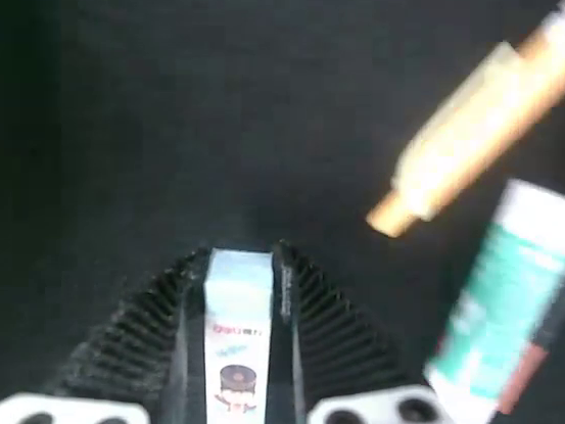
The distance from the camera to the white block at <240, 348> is 12.7 centimeters.
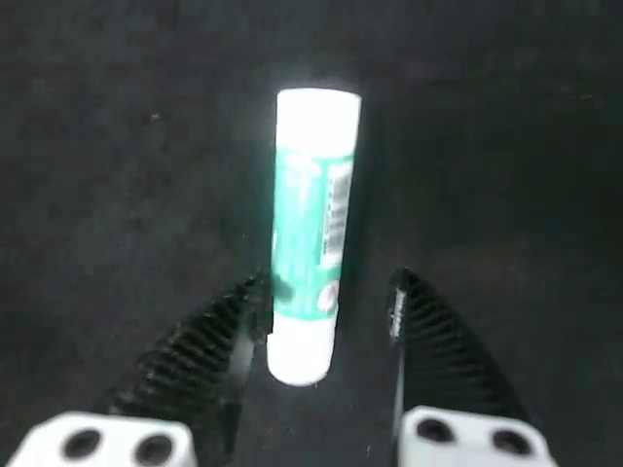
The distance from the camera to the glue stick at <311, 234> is 11.9 centimeters.
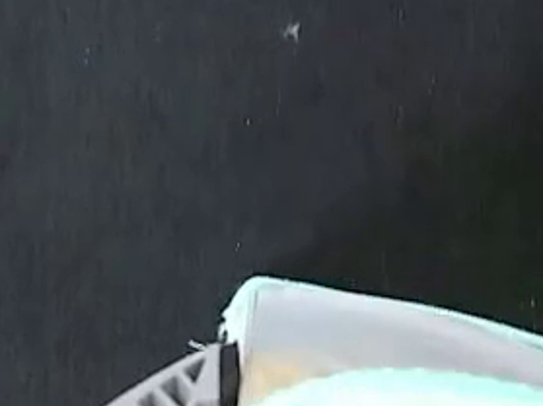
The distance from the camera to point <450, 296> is 18.7 centimeters.
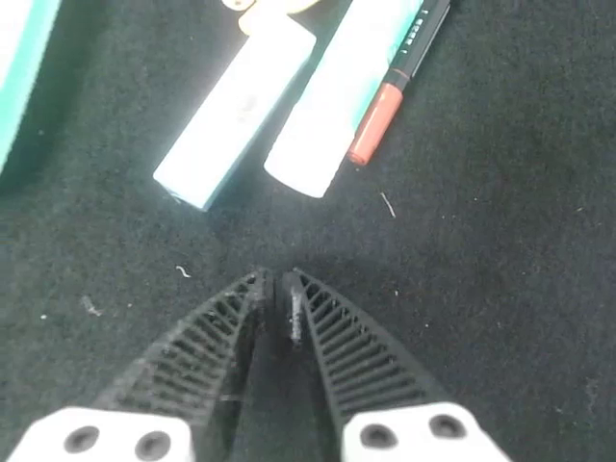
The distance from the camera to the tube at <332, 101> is 13.1 centimeters.
